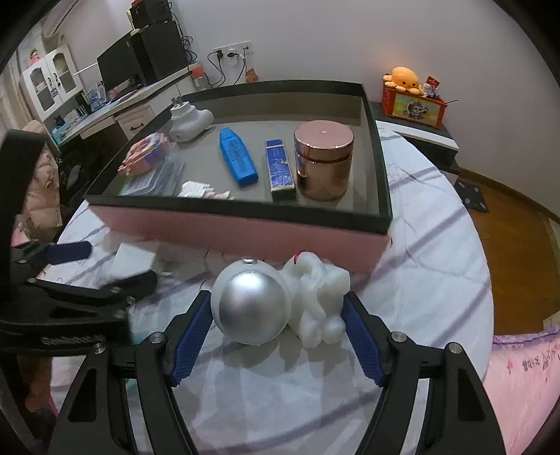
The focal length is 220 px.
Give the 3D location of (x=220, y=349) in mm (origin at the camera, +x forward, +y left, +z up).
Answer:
(122, 35, -70)

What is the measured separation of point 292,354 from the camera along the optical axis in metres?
0.115

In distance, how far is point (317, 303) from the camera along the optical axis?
0.092 meters

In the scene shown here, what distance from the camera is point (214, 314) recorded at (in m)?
0.092

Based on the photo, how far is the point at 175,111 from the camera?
23.4cm

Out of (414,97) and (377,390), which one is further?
(414,97)

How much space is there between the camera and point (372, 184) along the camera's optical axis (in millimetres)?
133

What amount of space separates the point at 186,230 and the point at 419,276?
6.77 inches

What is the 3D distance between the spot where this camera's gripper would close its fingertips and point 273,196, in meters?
0.083

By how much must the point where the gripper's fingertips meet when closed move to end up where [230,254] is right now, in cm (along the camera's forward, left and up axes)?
(3.1, 3.5, 2.6)

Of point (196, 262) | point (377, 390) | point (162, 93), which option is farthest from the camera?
point (162, 93)

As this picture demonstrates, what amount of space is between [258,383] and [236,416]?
2.7cm

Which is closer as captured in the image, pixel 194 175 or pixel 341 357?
pixel 341 357

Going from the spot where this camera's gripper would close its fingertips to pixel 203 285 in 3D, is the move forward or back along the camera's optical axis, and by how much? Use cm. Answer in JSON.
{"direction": "forward", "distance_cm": 2.1}

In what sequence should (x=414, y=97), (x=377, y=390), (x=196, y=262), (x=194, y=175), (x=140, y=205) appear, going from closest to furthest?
1. (x=377, y=390)
2. (x=140, y=205)
3. (x=196, y=262)
4. (x=194, y=175)
5. (x=414, y=97)

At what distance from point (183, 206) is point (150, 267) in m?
0.060

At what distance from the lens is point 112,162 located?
18.9 cm

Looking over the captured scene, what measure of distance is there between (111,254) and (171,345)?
0.588 feet

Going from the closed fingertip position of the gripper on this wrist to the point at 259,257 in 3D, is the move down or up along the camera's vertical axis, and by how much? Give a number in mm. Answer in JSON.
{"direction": "up", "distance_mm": 24}

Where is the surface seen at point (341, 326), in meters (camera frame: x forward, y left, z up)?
(0.096, -0.032, -0.043)

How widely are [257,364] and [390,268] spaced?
108mm

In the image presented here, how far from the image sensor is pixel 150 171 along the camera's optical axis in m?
0.185

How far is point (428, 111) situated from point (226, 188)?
1.121 m

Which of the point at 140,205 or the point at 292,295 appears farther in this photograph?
the point at 140,205

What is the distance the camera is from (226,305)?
3.41 inches

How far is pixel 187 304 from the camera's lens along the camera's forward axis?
143mm

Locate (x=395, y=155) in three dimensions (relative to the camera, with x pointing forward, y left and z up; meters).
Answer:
(0.199, -0.132, 0.093)
